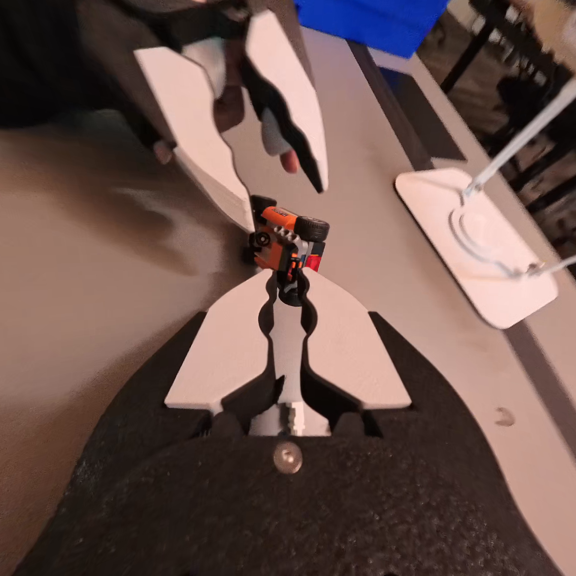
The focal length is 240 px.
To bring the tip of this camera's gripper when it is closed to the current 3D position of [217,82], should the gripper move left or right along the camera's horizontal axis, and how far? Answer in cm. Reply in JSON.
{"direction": "left", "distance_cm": 4.2}

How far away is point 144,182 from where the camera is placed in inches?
8.74

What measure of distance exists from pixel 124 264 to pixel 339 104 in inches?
15.06

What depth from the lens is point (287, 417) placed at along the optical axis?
17.3 cm

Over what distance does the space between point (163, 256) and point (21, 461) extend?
0.467 ft

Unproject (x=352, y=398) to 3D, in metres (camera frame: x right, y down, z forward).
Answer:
(0.017, 0.030, 0.065)

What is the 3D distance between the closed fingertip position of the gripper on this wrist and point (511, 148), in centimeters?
34.3

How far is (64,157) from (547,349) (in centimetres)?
52.6

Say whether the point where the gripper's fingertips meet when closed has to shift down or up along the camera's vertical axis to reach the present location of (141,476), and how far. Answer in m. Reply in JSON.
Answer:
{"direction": "down", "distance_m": 0.045}

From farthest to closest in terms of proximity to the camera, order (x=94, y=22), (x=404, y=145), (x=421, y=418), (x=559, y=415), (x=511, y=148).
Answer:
(x=404, y=145) > (x=511, y=148) > (x=559, y=415) > (x=94, y=22) > (x=421, y=418)

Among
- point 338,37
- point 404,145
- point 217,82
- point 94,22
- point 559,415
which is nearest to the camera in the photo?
point 94,22

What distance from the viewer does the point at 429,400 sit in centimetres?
6.4

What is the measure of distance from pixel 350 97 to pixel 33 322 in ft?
1.589

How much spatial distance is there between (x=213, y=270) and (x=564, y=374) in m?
0.388

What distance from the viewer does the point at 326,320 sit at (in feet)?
0.299

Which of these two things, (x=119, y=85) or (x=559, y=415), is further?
(x=559, y=415)

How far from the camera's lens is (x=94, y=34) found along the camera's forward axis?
102 millimetres

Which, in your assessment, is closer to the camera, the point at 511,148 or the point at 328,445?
the point at 328,445

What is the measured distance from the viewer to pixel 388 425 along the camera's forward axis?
59mm

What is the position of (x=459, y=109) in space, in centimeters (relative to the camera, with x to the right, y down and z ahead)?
(165.5, -172.4, 232.9)

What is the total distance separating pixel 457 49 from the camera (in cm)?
314.0

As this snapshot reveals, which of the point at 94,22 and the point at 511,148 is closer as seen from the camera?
the point at 94,22

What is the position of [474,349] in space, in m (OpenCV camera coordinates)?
(0.189, 0.062, 0.245)

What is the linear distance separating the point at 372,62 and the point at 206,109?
1.763 feet

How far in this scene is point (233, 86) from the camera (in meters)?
0.165

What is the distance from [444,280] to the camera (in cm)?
27.5

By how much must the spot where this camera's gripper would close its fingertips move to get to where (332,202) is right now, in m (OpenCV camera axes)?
(0.051, -0.090, 0.134)
